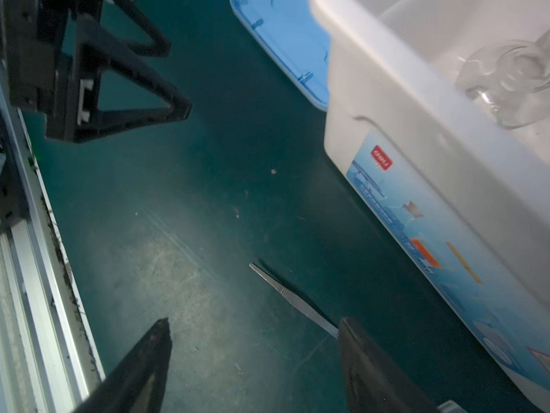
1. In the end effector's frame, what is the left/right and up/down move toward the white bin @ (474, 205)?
Right by 9.7 cm, then up by 3.8 cm.
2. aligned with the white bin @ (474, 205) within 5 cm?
No.
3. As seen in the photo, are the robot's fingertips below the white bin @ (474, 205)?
Yes.
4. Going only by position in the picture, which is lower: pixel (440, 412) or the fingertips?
Pixel (440, 412).
